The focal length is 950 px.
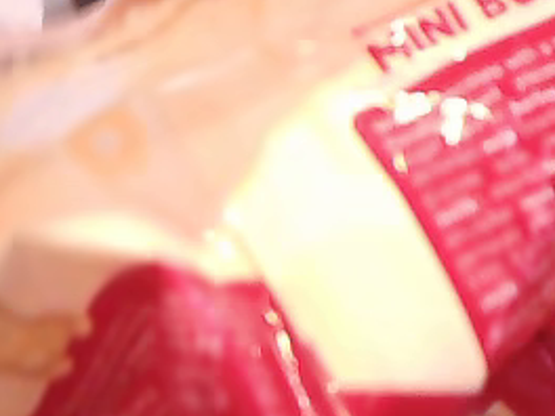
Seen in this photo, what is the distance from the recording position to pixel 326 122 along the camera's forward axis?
0.099 m

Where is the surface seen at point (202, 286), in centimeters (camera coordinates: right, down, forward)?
(-0.7, 0.8, 9.1)

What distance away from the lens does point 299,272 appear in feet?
0.313

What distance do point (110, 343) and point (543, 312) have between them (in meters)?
0.049

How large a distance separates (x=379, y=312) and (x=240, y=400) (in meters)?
0.018

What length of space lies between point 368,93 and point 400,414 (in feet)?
0.111

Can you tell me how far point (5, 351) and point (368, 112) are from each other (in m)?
0.044

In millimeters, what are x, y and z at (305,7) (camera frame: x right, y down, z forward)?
(3, -21, 104)

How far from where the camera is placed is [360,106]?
10.0cm

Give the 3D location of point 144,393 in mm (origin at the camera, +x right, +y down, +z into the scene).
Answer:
(-14, 19, 98)

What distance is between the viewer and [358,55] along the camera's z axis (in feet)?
0.332

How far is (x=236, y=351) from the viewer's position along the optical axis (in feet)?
0.298

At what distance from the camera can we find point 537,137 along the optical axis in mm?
104

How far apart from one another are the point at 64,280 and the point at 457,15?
5.0 centimetres

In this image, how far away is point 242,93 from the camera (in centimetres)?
9.9

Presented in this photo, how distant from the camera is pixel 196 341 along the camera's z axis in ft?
0.297

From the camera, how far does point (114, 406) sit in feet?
0.323

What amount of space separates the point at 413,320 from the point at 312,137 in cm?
2.2
